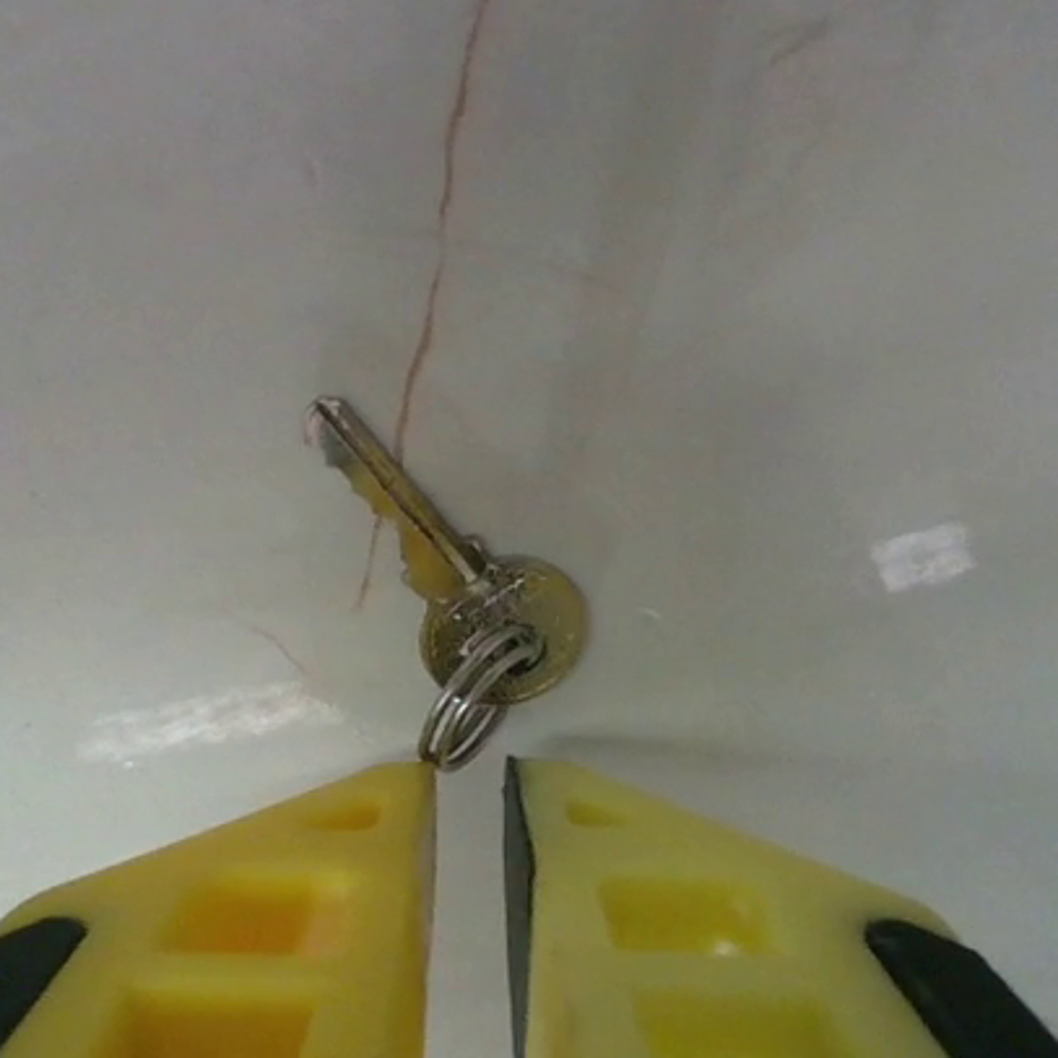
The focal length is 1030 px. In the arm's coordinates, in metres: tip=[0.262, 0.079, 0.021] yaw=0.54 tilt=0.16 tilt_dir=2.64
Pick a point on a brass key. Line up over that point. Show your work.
Brass key: pixel (479, 593)
Spot straight below the gripper: (480, 765)
Offset right in the picture ~ 0.000 m
Offset up in the picture ~ 0.019 m
Picture right, in the arm's axes = (cos(yaw), sin(yaw)) = (cos(0.54), sin(0.54)) = (0.858, 0.514)
Picture up, in the arm's axes = (-sin(yaw), cos(yaw)) = (-0.514, 0.858)
Move = offset right * picture right + offset up * picture up = 0.000 * (0.858, 0.514) + 0.019 * (-0.514, 0.858) = (-0.010, 0.016) m
Target = tip + move = (0.262, 0.079) + (-0.010, 0.016) = (0.252, 0.095) m
Distance to move = sqrt((-0.010)**2 + 0.016**2) = 0.019 m
Lined up before the move (within 0.02 m)? 0.019 < 0.02, so yes
